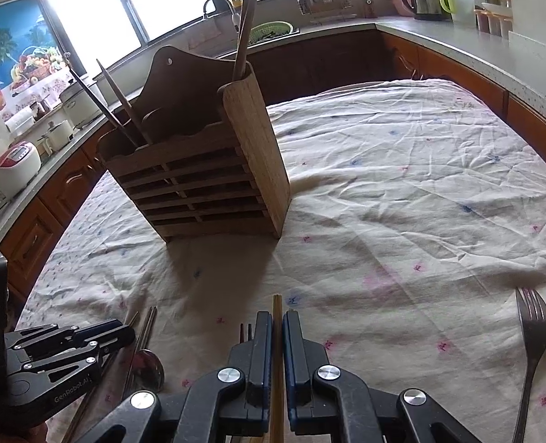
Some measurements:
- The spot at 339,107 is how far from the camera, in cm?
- The depth is 41.6 centimeters.
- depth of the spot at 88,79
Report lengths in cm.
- 131.8 centimeters or so.
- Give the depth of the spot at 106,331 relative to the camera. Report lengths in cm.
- Approximately 19.7 centimeters.
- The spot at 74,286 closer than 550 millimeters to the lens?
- Yes.
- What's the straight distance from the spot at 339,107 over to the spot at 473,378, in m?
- I'd say 0.408 meters.
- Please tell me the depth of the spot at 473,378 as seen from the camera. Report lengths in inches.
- It's 4.5 inches away.
